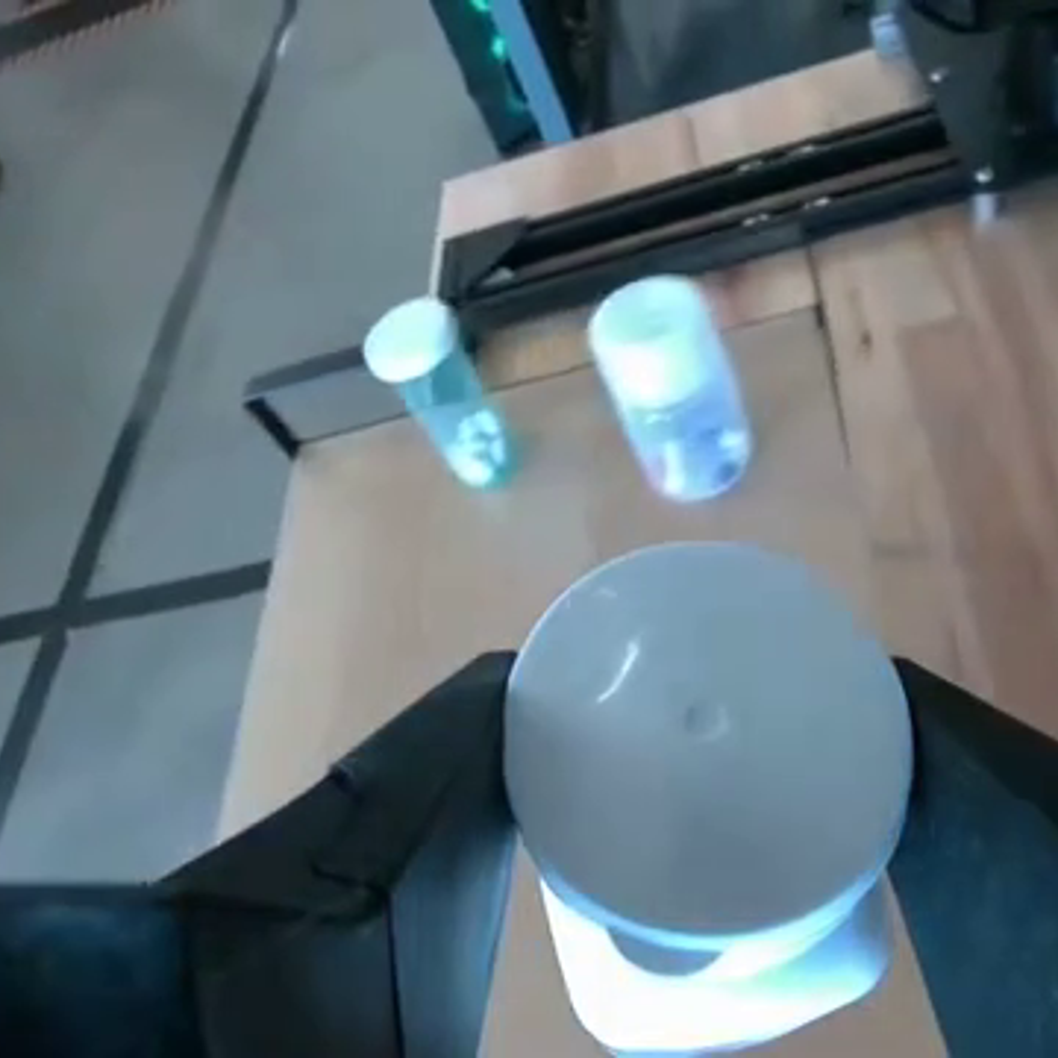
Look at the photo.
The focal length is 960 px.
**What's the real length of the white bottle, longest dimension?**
approximately 0.067 meters

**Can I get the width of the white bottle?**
approximately 0.035 meters

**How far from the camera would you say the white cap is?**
approximately 0.089 meters

